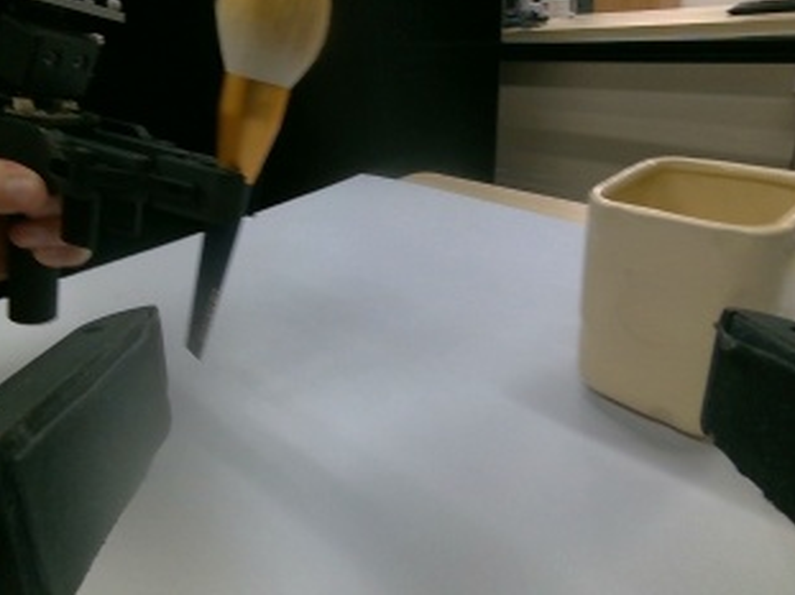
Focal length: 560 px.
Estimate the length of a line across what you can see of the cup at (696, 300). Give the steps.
True span ≈ 13.3 cm
Opposite edges: (678, 431), (716, 163)
Span in the image = sqrt((716 - 678)^2 + (431 - 163)^2) = 271 px
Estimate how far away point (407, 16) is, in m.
1.131
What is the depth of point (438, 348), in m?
0.347
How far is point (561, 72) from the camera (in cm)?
154.8
